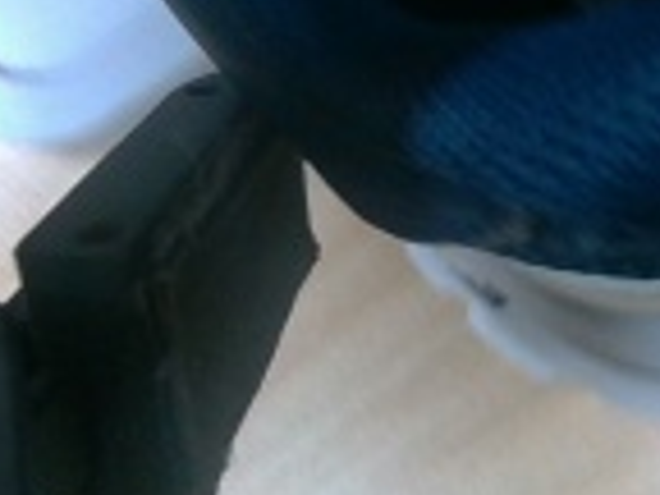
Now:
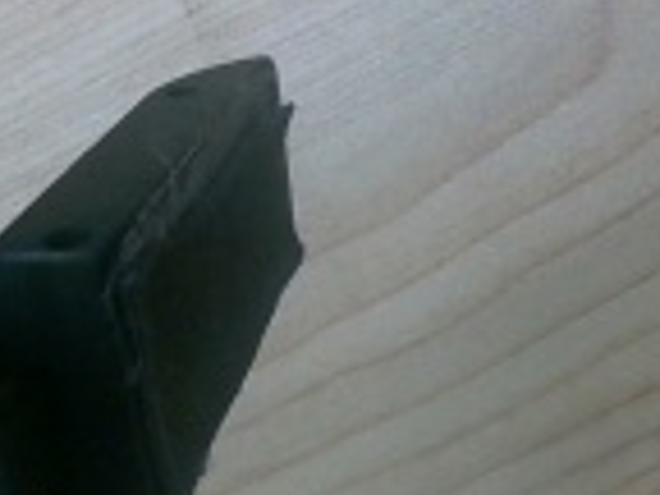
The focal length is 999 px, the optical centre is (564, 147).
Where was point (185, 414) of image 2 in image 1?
on the gripper
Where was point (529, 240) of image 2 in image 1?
out of view
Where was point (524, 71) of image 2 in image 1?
out of view
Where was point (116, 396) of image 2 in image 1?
on the gripper
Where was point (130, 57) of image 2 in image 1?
out of view
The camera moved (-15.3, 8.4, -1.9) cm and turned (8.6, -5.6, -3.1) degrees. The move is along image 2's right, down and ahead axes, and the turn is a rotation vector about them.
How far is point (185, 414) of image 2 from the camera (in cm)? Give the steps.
Same point in image 1: it moves with the camera, so can't triangulate
Estimated depth ≈ 8.2 cm
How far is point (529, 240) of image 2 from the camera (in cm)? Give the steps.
Same point in image 1: out of view, so can't triangulate
Estimated depth ≈ 17.2 cm
